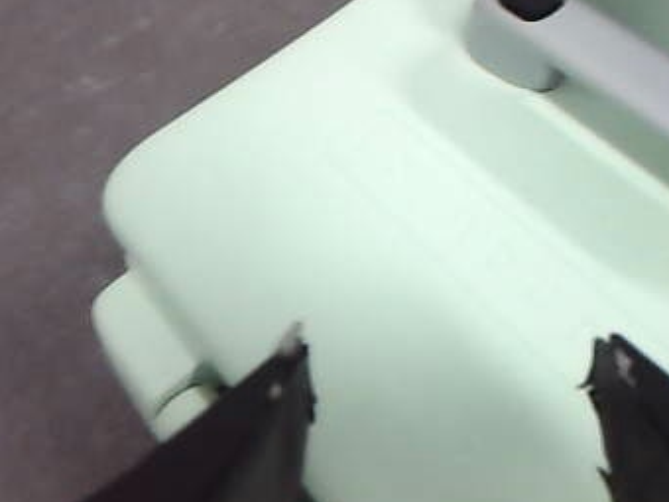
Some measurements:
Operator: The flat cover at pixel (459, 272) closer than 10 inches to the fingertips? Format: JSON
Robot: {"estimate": true}
